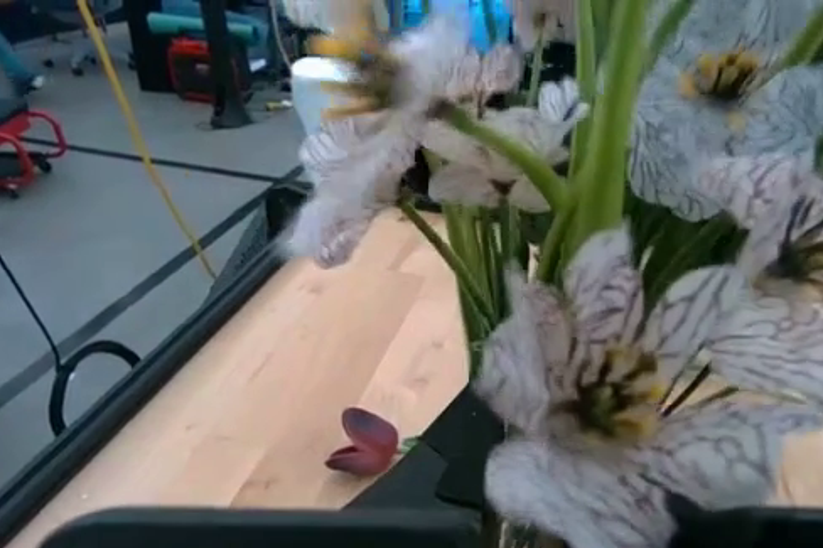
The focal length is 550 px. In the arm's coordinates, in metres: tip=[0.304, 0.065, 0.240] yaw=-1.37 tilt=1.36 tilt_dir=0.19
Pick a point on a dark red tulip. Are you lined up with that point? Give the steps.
Dark red tulip: pixel (363, 442)
Where the gripper would land if lowered straight down: (510, 405)
Gap right in the picture ≈ -0.068 m
Gap up in the picture ≈ 0.188 m (as if seen from straight overhead; perspective puts the point's pixel below the landing spot)
Picture right, in the arm's axes = (cos(yaw), sin(yaw)) = (cos(-1.37), sin(-1.37)) = (0.199, -0.980)
Picture up, in the arm's axes = (-sin(yaw), cos(yaw)) = (0.980, 0.199)
Move = gap right × picture right + gap up × picture up = -0.068 × (0.199, -0.980) + 0.188 × (0.980, 0.199) = (0.171, 0.104) m
New position = tip + move = (0.304, 0.065) + (0.171, 0.104) = (0.475, 0.169) m
Distance to move = √(0.171² + 0.104²) = 0.200 m
Lined up (within 0.02 m)? 0.200 ≥ 0.02, so no
